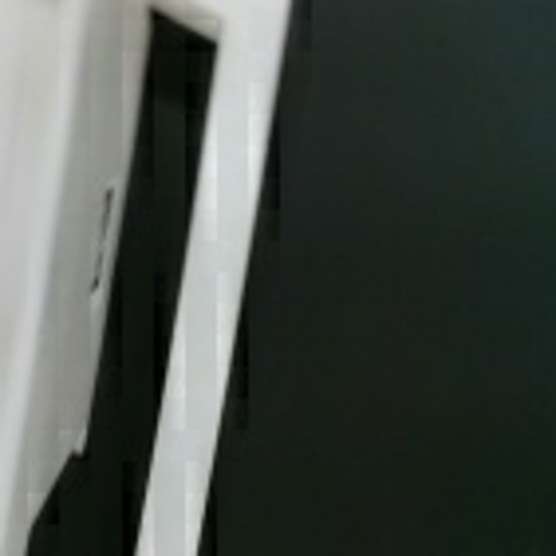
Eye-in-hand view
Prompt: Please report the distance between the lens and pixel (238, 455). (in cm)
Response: about 24.3 cm

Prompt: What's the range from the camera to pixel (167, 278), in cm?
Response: about 23.9 cm

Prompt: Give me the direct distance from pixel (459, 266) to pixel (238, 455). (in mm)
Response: about 97 mm

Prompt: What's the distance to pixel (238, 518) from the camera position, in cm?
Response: about 24.3 cm

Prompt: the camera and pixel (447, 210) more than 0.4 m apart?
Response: no

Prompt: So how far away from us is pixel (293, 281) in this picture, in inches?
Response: about 9.7 in

